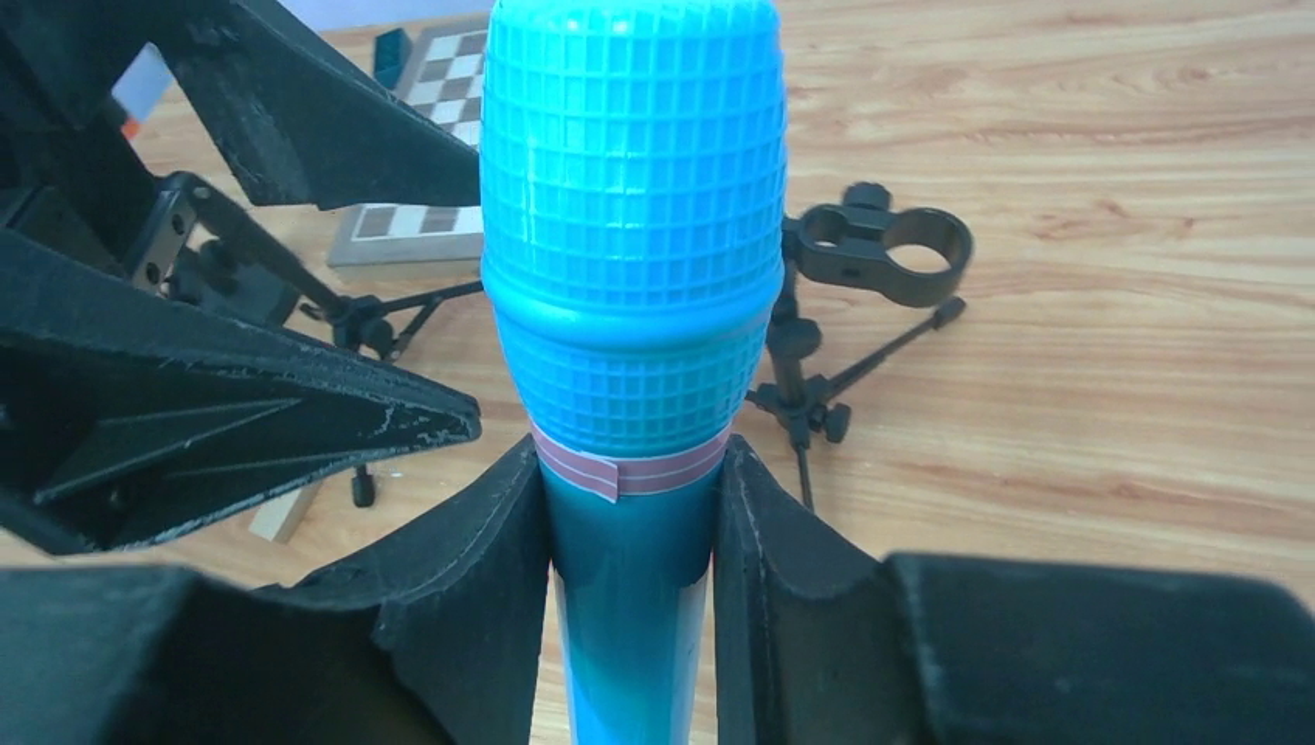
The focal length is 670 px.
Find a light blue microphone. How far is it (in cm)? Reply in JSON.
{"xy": [631, 135], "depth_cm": 7.4}
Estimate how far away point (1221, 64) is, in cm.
43.6
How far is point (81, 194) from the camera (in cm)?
15.6
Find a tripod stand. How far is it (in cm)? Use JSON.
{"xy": [838, 241], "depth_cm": 22.8}
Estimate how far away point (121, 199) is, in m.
0.170
